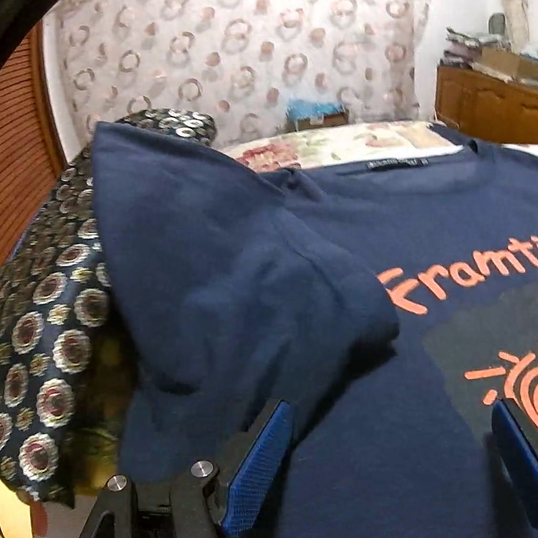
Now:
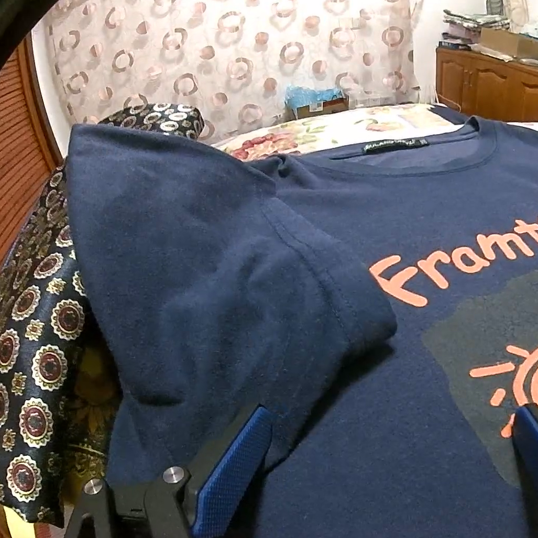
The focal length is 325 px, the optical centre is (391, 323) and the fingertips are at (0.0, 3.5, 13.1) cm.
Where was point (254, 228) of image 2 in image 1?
[265, 236]
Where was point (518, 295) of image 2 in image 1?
[510, 307]
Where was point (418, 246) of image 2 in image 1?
[419, 260]
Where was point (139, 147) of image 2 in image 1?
[160, 151]
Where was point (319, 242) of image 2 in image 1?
[329, 253]
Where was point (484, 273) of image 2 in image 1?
[479, 287]
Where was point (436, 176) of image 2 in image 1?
[437, 196]
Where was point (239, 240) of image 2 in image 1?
[251, 246]
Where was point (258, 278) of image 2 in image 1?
[272, 282]
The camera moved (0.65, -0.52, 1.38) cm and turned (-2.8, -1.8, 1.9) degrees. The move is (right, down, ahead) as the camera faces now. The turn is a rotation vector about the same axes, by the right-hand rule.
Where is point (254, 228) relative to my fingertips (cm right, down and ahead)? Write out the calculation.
In image 1: (265, 236)
Lens distortion: too large to triangulate
Depth by eye ≈ 16.2 cm
Right of the camera ≈ -7.5 cm
Down from the camera ≈ -5.2 cm
From the fingertips = (right, down, depth) - fingertips = (-7.5, -5.2, 16.2) - (0.0, 3.5, 13.1) = (-7.5, -8.7, 3.1) cm
Is that point where the fingertips would close? no
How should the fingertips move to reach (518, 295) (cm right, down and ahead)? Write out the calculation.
In image 1: (510, 307)
Lens distortion: small
Corrected for the turn = (510, 307) rotated by (2.8, 1.8, -1.9) degrees = (521, 287)
Disparity in y = 287 - 295 = -8 px, too small to triangulate
Depth by eye ≈ 15.3 cm
Right of the camera ≈ 6.3 cm
Down from the camera ≈ -1.4 cm
From the fingertips = (right, down, depth) - fingertips = (6.3, -1.4, 15.3) - (0.0, 3.5, 13.1) = (6.3, -4.9, 2.2) cm
Is that point where the fingertips would close? no
